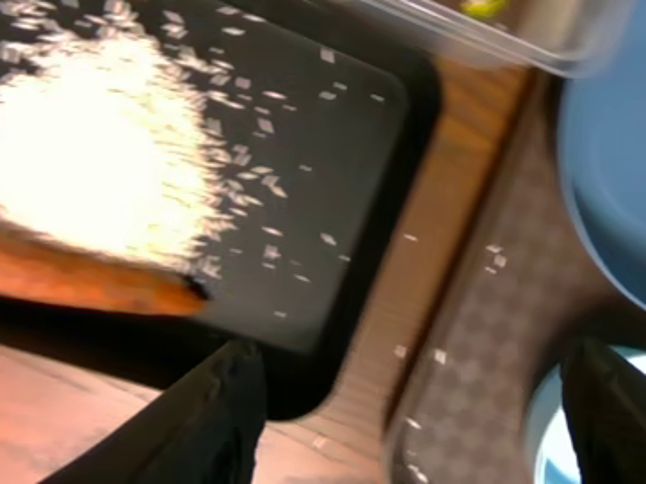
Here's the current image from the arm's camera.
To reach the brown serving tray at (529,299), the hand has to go right.
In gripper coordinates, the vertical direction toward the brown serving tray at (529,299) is down.
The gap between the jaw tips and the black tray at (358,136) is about 0.218 metres.
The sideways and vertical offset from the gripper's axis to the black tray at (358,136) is 0.026 metres to the left and 0.049 metres down.
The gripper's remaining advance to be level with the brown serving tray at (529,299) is 0.191 metres.
